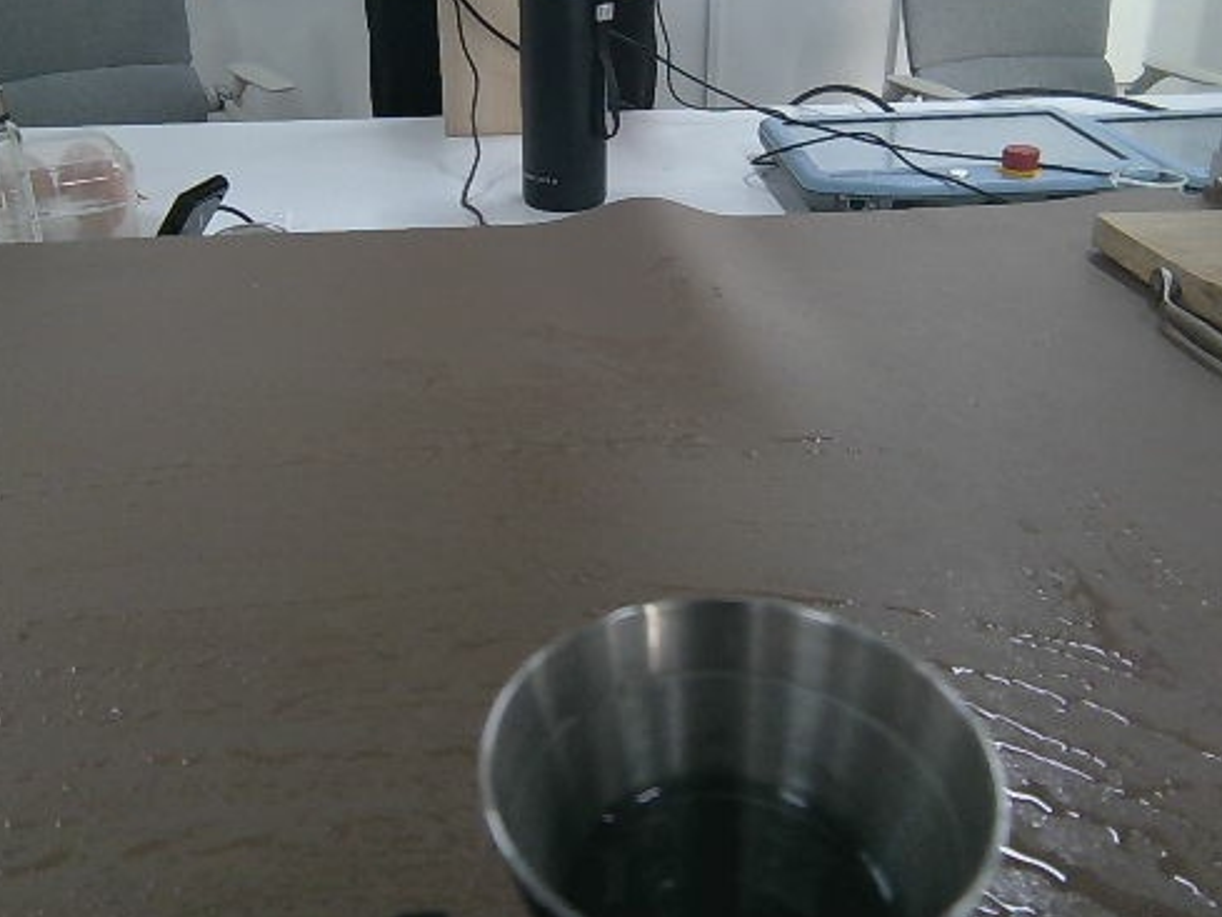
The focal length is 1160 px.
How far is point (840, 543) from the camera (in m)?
0.340
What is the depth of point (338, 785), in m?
0.256
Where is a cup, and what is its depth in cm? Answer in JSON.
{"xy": [713, 763], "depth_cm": 13.0}
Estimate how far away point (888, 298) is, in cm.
51.3
